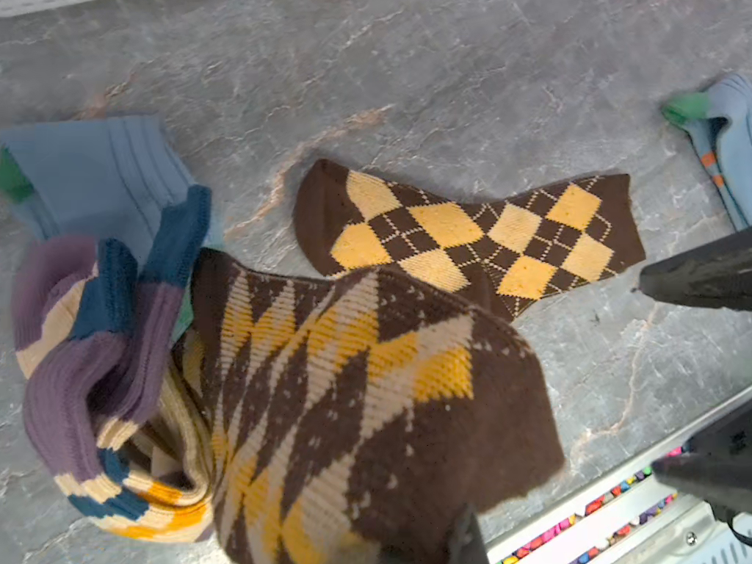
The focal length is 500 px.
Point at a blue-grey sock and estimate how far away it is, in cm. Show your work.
Location: (95, 183)
Opposite edges: (78, 233), (104, 119)
Size in pixels = √((104 - 78)² + (233 - 119)²) = 117 px
Physical size ≈ 6.2 cm
Distance = focal length · physical size / size in pixels = 500 · 6.2 / 117 = 26.5 cm
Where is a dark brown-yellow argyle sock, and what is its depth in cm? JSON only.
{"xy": [361, 405], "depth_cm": 8.6}
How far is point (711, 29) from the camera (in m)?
0.452
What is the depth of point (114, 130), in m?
0.282
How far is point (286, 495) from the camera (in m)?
0.093
